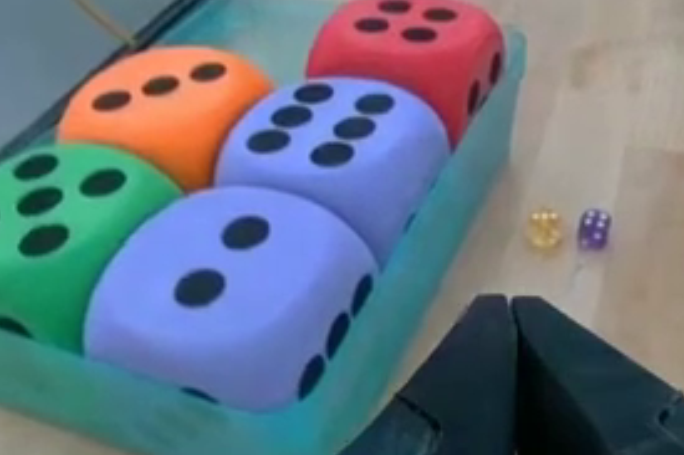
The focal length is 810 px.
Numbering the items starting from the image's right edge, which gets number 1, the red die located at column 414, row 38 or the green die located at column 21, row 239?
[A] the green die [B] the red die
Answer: B
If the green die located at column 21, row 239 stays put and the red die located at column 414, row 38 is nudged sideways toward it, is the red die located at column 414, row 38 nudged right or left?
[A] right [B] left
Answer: B
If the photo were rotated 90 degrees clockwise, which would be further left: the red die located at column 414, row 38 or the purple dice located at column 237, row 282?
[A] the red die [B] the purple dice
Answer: B
